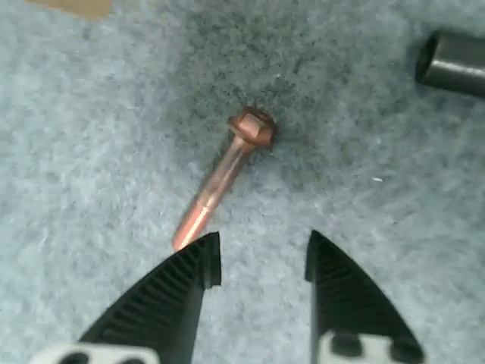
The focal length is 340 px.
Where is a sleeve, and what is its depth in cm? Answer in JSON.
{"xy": [452, 62], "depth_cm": 11.2}
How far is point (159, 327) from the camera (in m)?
0.08
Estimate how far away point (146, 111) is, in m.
0.15
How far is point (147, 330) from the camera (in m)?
0.08
